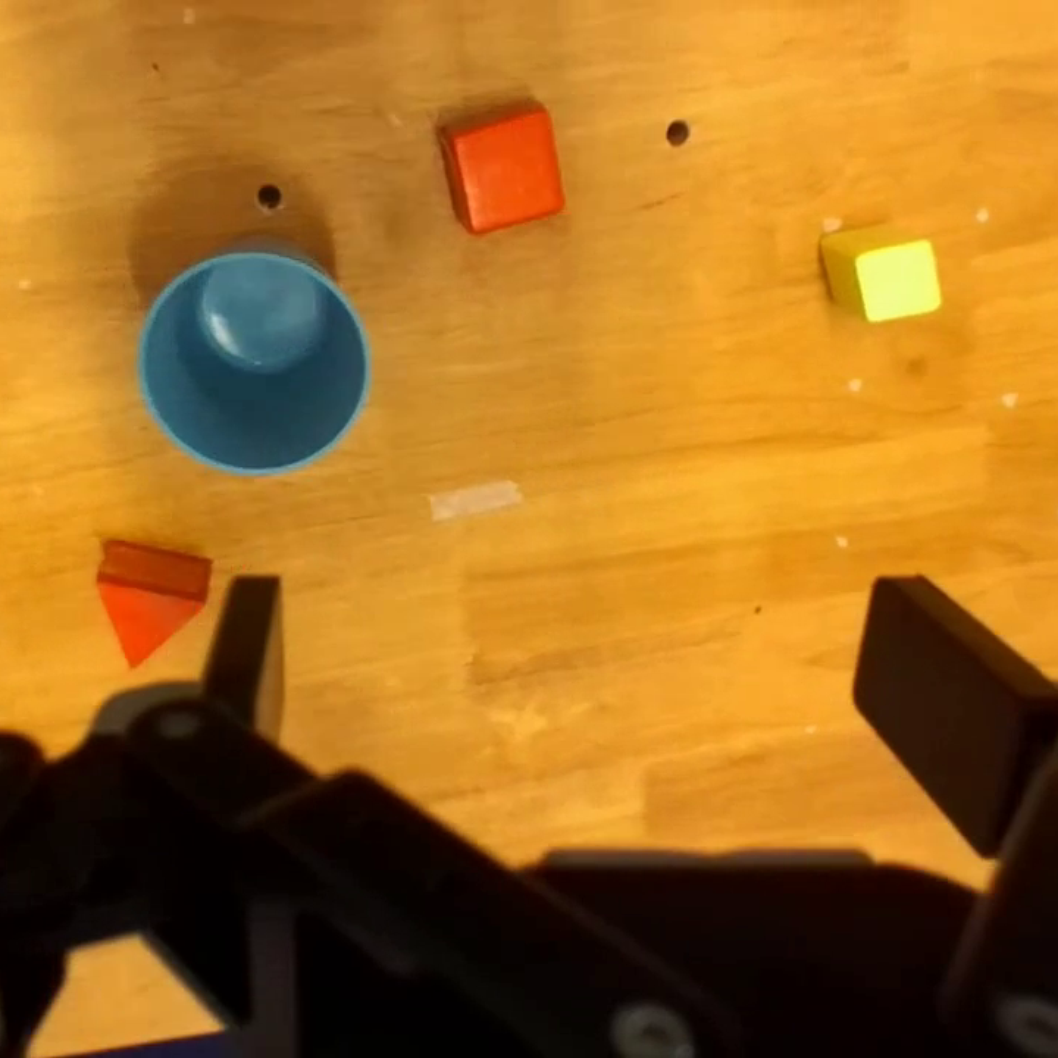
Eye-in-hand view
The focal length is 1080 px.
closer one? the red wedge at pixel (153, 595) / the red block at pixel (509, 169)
the red block
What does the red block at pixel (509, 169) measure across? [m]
about 0.043 meters
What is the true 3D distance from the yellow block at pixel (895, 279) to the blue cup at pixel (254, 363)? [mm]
about 270 millimeters
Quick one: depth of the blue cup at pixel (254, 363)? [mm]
about 469 millimeters
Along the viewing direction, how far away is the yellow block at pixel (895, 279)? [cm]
about 44.4 centimeters
